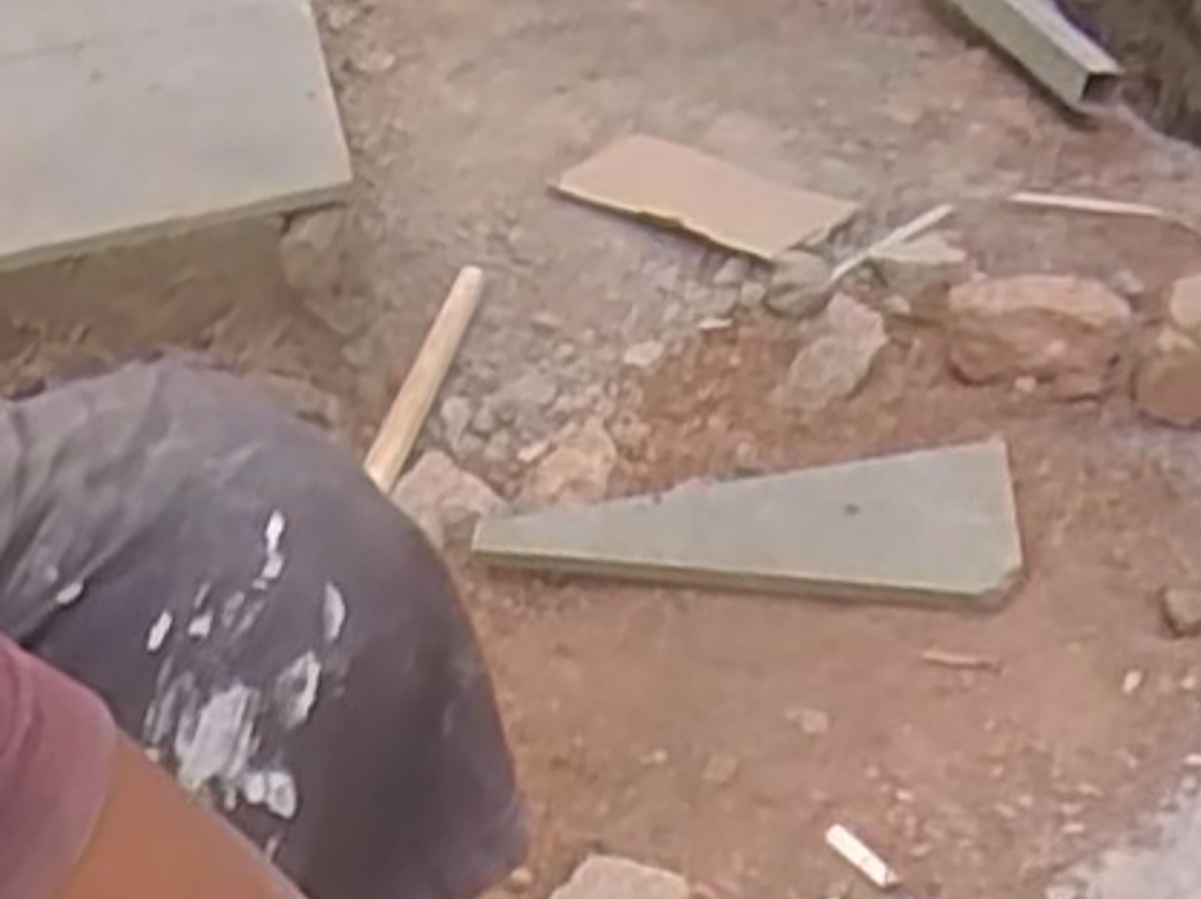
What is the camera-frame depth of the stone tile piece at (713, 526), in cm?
94.5
